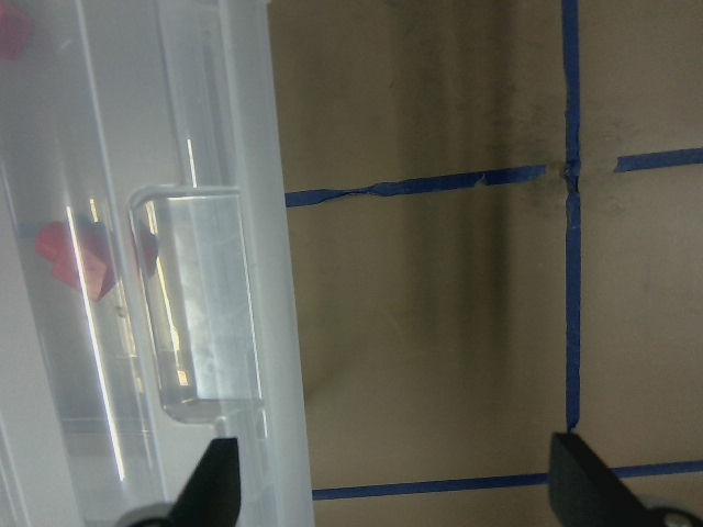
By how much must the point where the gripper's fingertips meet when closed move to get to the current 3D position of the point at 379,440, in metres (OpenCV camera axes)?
(0.009, 0.083, 0.245)

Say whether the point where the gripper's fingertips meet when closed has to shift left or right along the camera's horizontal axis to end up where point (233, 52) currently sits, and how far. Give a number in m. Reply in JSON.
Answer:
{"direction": "left", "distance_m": 0.052}

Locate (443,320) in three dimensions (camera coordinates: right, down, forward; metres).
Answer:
(0.066, 0.042, 0.376)

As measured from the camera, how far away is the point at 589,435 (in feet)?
1.300

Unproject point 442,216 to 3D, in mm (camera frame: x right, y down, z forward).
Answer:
(61, -33, 355)

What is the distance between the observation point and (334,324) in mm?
381

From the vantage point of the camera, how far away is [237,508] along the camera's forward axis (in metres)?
0.144

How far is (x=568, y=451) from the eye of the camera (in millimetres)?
133

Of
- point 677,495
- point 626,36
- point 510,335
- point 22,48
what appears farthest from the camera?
point 677,495

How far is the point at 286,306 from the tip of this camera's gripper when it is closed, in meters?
0.062

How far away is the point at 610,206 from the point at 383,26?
0.194 m

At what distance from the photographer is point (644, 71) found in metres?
0.325

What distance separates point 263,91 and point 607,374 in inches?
13.30

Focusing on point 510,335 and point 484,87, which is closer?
point 484,87

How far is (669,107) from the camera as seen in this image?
33.0 cm

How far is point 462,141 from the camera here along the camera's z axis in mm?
341

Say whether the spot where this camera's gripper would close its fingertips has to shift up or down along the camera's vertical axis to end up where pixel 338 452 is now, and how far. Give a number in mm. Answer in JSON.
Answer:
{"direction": "down", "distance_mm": 94}

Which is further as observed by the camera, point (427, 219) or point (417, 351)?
point (417, 351)

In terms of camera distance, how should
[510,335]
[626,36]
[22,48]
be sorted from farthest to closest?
[510,335] > [626,36] > [22,48]

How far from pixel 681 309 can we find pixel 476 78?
222 millimetres

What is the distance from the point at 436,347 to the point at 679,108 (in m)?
0.228

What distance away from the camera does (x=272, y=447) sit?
188 millimetres

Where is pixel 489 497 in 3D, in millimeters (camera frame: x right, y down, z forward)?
(110, 191, 415)

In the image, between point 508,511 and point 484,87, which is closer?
point 484,87

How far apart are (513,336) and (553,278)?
0.168ft

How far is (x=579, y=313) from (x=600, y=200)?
0.082m

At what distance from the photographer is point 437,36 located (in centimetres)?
32.5
